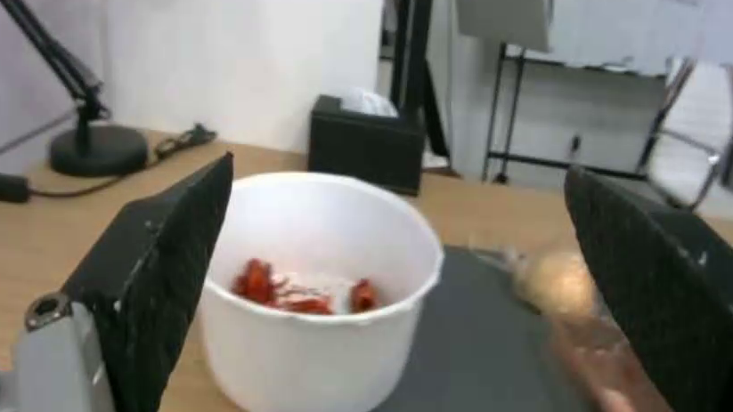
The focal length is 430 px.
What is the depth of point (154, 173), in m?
0.702
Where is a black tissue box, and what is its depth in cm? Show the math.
Position in the image: (378, 149)
Edges: (310, 131), (421, 158)
Apparent span = sqrt((421 - 310)^2 + (158 - 131)^2) = 114 px
Actual span ≈ 19.3 cm
Depth = focal length * actual span / apparent span = 430 * 19.3 / 114 = 72.8 cm
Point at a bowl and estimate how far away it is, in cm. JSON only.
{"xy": [309, 372], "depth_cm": 31.7}
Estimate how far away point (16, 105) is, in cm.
83.1
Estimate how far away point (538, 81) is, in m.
2.993
